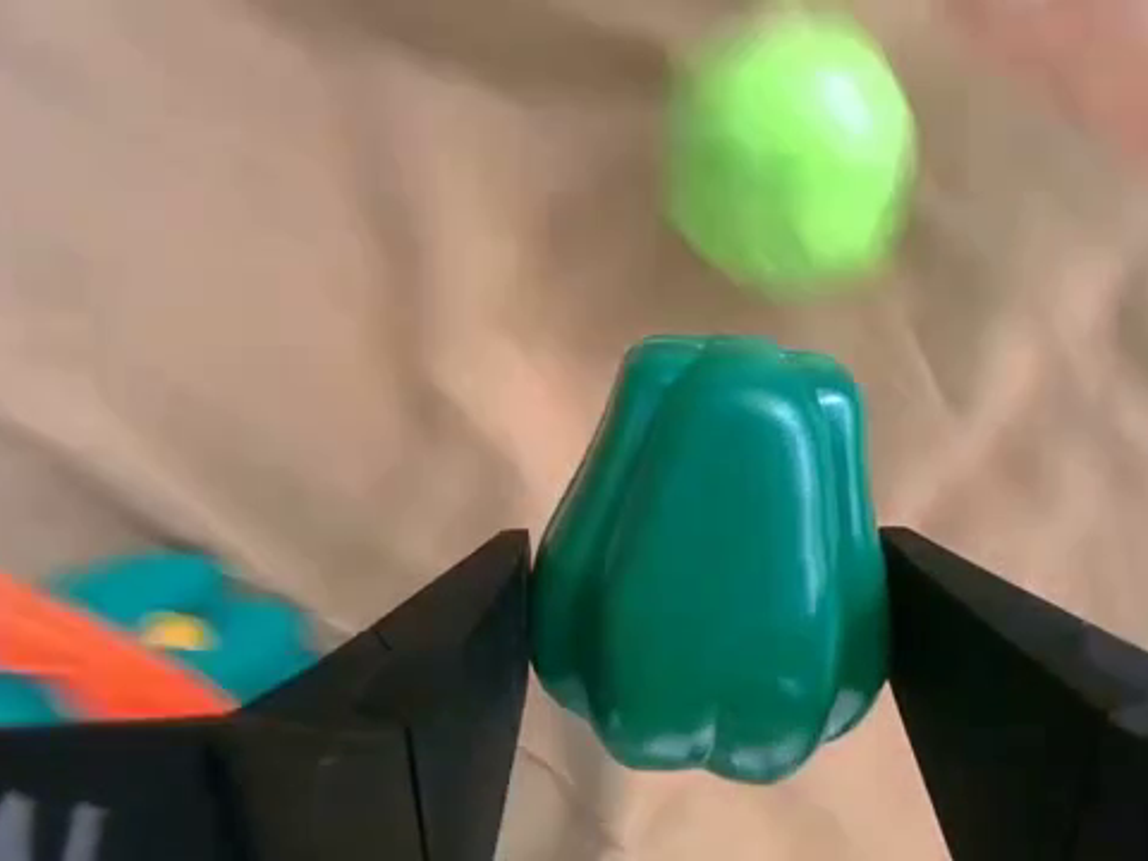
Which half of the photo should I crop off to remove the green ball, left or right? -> Right.
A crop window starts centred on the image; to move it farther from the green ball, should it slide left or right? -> Left.
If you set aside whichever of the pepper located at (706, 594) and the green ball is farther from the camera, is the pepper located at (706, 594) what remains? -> Yes.
